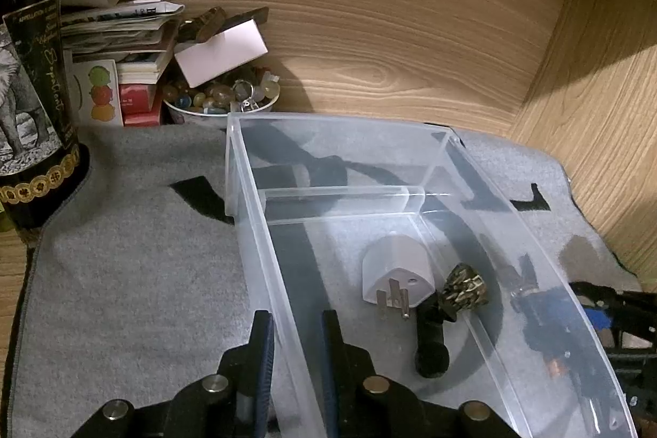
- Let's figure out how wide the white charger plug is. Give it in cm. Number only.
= 4.1
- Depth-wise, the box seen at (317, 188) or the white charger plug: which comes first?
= white charger plug
